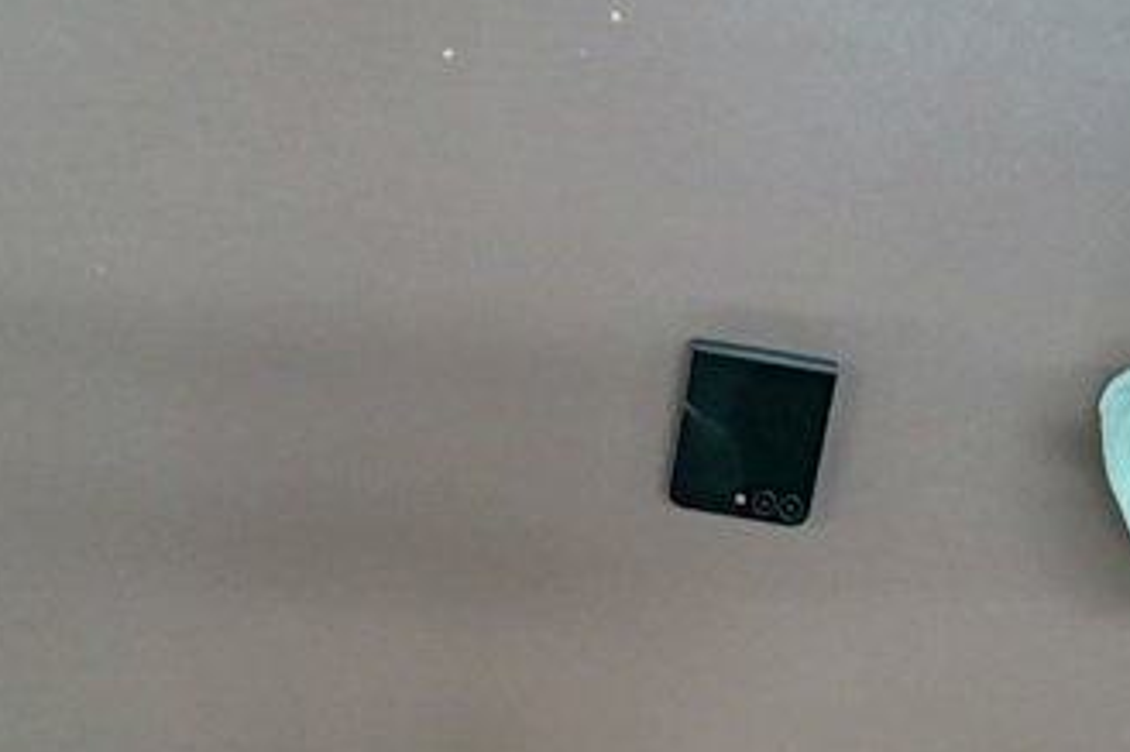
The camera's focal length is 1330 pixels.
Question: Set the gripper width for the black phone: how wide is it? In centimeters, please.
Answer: 7.0 cm

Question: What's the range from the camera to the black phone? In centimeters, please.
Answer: 64.4 cm

